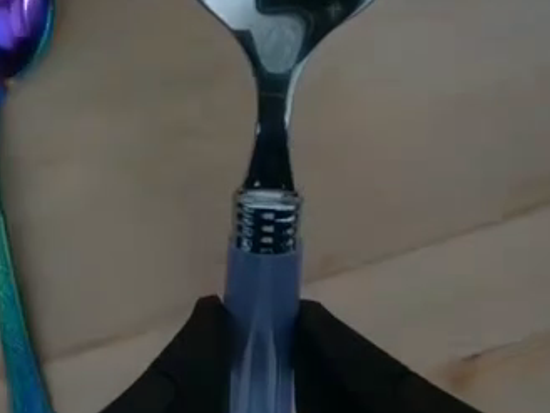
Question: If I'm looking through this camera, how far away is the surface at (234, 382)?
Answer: 9.0 cm.

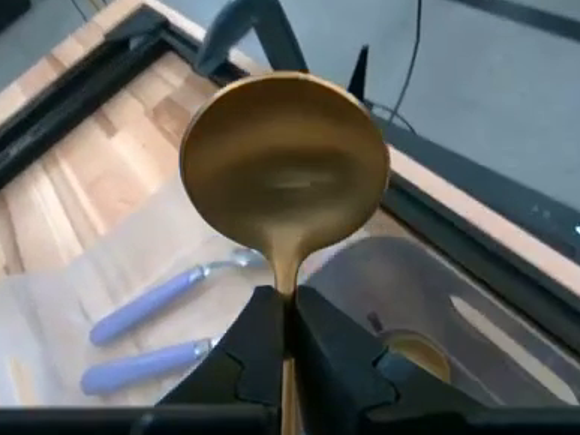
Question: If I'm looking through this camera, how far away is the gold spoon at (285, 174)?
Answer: 10.9 cm.

